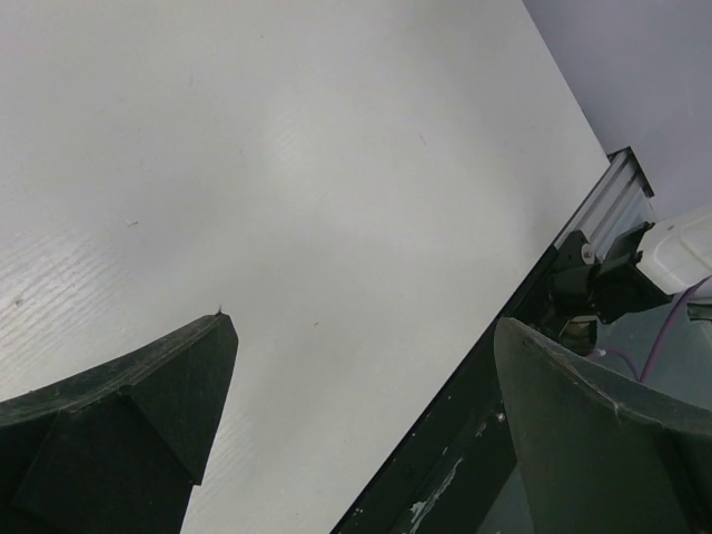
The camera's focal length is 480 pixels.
point 98,314 depth from viewpoint: 13.7 inches
camera range to point 500,73: 24.0 inches
point 680,23 distance from viewpoint: 23.6 inches
Euclidean point 500,73–point 680,23: 9.5 inches
point 599,276 observed depth: 20.1 inches
more distant: point 496,195 or point 141,108: point 496,195
point 404,132 depth value: 20.3 inches
